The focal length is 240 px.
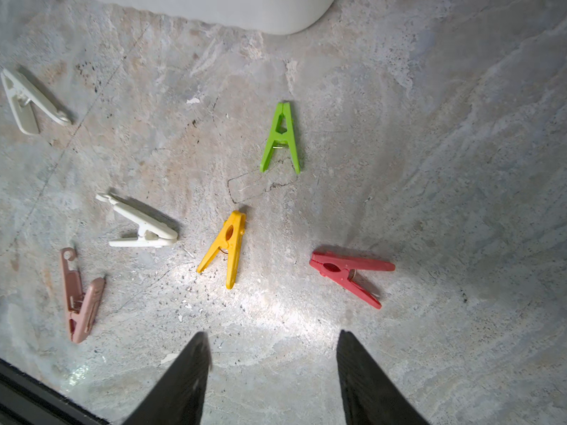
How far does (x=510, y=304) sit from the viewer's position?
0.171m

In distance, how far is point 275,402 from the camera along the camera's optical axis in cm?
19.3

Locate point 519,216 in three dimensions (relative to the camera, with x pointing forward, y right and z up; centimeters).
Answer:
(16.8, 15.4, -0.2)

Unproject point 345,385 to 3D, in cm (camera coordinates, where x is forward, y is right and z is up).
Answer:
(8.8, 2.2, -5.8)

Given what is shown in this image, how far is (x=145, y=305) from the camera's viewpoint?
20.3 centimetres

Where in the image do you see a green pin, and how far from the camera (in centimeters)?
[281, 135], 17.3 centimeters

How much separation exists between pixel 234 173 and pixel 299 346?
13.6 centimetres

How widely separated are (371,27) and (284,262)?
0.170 meters

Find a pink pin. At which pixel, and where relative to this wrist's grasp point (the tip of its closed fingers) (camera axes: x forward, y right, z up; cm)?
[80, 294], offset (11.2, -18.1, -2.0)

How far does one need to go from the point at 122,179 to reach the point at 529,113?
30.3cm

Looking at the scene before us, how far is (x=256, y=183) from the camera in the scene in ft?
0.612

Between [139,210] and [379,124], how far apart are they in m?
0.199

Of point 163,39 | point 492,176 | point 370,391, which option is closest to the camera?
point 370,391

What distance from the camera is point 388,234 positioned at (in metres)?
0.177

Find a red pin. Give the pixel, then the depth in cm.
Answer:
(349, 273), 17.4 cm

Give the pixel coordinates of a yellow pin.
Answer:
(228, 246)

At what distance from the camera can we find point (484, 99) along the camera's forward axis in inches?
6.53

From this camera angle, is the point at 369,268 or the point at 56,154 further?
the point at 56,154

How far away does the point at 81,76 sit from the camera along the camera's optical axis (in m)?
0.200

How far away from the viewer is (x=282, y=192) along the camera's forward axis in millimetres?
185
